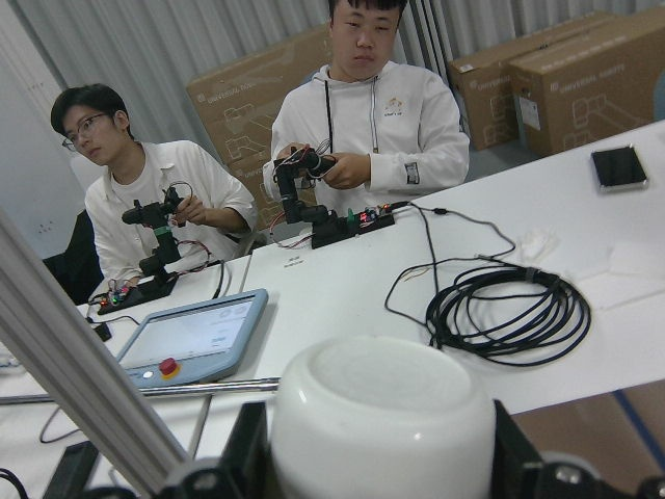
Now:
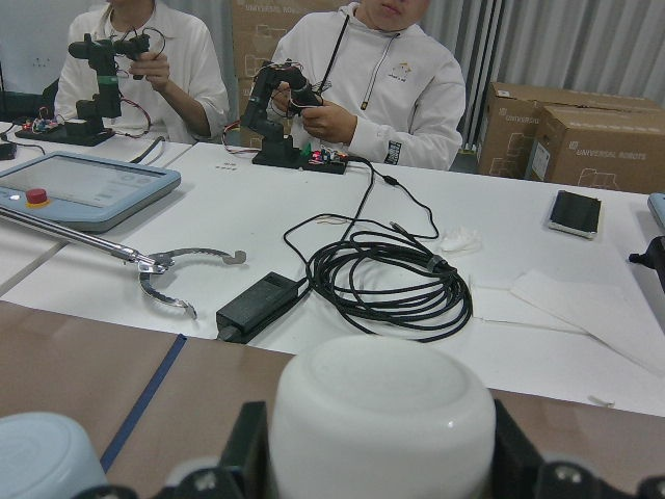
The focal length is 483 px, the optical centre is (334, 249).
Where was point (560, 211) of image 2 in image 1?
[606, 173]
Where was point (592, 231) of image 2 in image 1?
[643, 179]
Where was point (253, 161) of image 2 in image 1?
[312, 247]
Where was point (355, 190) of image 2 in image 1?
[416, 234]
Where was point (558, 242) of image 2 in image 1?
[621, 204]
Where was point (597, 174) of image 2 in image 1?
[588, 101]
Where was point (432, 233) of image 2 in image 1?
[508, 246]
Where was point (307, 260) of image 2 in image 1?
[421, 320]
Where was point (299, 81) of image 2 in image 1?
[314, 160]
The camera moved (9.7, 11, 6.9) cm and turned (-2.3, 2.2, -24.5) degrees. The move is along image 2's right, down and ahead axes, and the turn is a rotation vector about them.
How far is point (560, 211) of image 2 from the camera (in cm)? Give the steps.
Match in image 1: (606, 173)
Lens distortion: small
Without the rotation = (606, 173) rotated by (2.3, -2.2, 24.5) degrees = (594, 269)
Shift in y = 269 - 211 = 58 px
Pixels from centre = 269 - 249 = 20 px
Depth = (focal length × move down - pixels from centre × move ahead) / shift = (483 × 11 - 20 × 6.9) / 58 = (5313 - 138) / 58 = 5175 / 58 = 89.2 cm
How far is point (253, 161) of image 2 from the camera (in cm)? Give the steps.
Match in image 1: (312, 247)
Lens distortion: small
Without the rotation = (312, 247) rotated by (2.3, -2.2, 24.5) degrees = (301, 215)
Shift in y = 215 - 161 = 54 px
Pixels from centre = 215 - 249 = -34 px
Depth = (focal length × move down - pixels from centre × move ahead) / shift = (483 × 11 - (-34) × 6.9) / 54 = (5313 - (-234.6)) / 54 = 5547.6 / 54 = 102.7 cm
